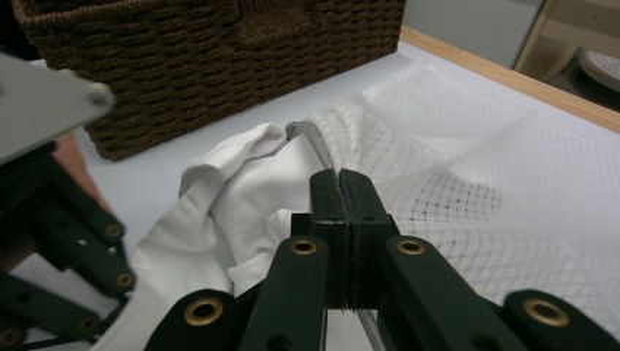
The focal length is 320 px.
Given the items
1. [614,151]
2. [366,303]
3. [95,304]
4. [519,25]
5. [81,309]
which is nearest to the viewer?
[366,303]

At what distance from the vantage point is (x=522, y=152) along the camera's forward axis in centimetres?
28.5

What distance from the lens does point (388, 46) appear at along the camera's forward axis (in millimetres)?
415

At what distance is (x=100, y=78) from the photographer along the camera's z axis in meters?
0.24

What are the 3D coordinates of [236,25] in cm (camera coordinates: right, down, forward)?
(-6.5, -13.2, 28.0)

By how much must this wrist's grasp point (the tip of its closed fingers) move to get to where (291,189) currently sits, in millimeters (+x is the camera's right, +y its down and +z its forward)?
(-18, 1, 51)

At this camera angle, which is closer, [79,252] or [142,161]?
[79,252]

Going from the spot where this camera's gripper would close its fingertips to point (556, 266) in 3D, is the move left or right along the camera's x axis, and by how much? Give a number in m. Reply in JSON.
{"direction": "right", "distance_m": 0.153}

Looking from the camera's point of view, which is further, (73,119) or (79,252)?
(79,252)

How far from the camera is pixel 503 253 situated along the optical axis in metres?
0.21

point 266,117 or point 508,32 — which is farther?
point 508,32

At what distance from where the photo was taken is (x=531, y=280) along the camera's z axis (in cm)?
19.9

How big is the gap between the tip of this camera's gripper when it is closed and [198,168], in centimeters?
7.2

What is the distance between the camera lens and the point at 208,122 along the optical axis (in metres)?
0.32

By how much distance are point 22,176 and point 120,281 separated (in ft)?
0.19

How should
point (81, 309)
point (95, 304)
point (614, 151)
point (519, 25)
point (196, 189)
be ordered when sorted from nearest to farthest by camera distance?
1. point (81, 309)
2. point (196, 189)
3. point (95, 304)
4. point (614, 151)
5. point (519, 25)

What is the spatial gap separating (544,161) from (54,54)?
15.51 inches

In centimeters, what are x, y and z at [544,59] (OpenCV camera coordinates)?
(100.4, -49.5, 134.5)

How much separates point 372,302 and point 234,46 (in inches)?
10.68

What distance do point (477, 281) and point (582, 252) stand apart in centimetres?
8.4

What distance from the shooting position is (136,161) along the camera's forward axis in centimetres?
28.8

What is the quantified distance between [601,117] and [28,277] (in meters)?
0.54

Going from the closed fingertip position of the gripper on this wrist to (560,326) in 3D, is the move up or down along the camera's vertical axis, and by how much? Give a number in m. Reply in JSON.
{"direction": "down", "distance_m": 0.018}

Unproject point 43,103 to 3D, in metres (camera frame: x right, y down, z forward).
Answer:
(-0.075, -0.020, 0.089)

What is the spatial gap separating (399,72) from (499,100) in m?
0.12

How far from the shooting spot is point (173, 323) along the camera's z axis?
2.04 inches

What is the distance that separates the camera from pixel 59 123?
0.293ft
